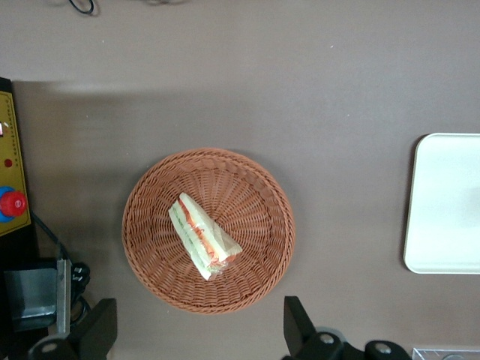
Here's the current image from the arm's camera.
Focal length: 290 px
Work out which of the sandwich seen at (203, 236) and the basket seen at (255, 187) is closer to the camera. The sandwich.
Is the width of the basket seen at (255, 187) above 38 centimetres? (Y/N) N.
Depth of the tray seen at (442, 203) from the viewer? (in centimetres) 54.1 centimetres.
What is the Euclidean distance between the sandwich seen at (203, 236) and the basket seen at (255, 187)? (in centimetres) 13.0 centimetres.
